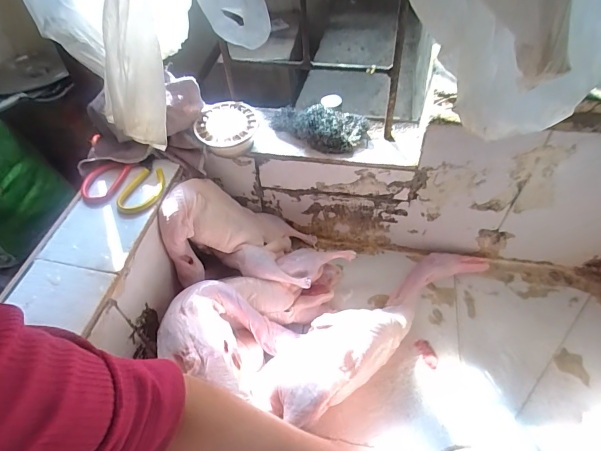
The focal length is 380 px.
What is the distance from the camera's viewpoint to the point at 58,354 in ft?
0.716

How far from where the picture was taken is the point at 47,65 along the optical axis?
3.874 feet

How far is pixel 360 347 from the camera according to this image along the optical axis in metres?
0.522

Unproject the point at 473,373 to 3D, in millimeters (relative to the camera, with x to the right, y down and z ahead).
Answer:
(262, 224, 575)

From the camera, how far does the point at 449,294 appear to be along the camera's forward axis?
0.655m

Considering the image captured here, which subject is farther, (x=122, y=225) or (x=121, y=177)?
(x=121, y=177)

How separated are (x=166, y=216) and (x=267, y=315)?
8.44 inches

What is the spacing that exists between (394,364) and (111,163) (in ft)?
1.692

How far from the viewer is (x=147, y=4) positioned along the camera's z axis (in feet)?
1.208

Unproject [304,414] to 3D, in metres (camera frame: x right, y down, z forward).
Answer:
(0.005, 0.238, 0.476)

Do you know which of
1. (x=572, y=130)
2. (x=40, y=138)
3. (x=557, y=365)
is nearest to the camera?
(x=572, y=130)

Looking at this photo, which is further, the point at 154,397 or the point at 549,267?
the point at 549,267

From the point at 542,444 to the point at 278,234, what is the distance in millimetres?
494

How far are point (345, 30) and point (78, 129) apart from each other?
0.875 metres

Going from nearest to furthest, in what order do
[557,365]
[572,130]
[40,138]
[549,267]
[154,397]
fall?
1. [154,397]
2. [572,130]
3. [557,365]
4. [549,267]
5. [40,138]

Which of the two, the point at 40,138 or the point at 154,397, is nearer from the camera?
the point at 154,397

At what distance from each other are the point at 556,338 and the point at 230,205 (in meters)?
0.563

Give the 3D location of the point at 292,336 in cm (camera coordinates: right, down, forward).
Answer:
(-1.3, 16.8, 57.5)

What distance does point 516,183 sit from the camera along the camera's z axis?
0.546 m

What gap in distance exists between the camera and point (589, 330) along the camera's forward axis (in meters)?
0.603

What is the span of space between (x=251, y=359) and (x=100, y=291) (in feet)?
0.768

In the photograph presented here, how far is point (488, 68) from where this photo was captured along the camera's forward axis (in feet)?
0.866

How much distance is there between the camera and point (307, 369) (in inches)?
20.84
